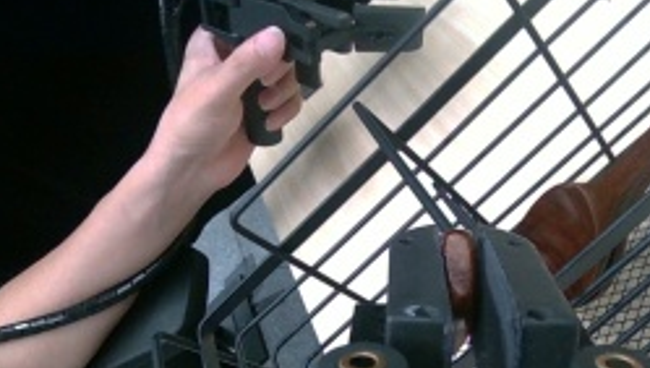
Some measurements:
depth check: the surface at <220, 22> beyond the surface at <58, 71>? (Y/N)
N
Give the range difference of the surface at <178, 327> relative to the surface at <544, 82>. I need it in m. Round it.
0.08
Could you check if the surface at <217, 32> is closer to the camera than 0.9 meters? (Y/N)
Y
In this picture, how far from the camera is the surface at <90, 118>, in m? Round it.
1.17
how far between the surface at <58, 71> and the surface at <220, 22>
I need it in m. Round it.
0.86
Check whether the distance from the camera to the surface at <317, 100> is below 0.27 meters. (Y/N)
N
